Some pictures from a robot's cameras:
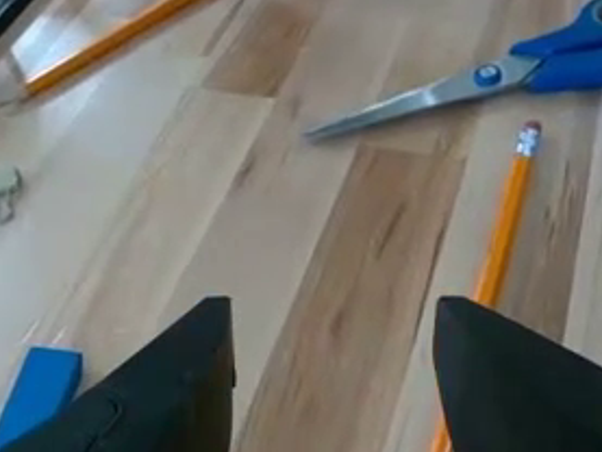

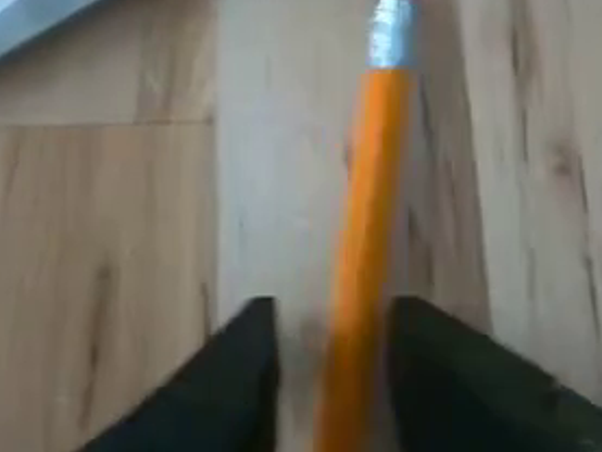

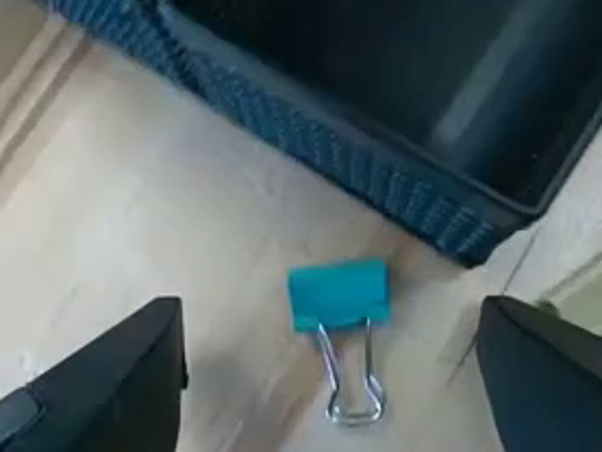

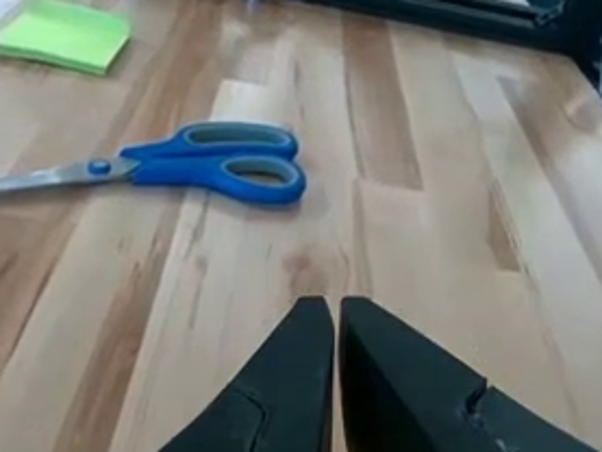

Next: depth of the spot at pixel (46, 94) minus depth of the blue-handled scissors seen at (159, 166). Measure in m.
0.055 m
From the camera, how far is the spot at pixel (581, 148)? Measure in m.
0.508 m
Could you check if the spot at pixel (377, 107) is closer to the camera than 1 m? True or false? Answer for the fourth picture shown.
true
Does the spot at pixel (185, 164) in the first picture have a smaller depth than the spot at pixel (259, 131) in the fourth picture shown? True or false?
true
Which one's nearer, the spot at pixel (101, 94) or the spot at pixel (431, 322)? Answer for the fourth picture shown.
the spot at pixel (431, 322)
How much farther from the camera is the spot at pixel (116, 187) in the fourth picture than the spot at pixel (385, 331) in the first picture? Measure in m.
0.119 m
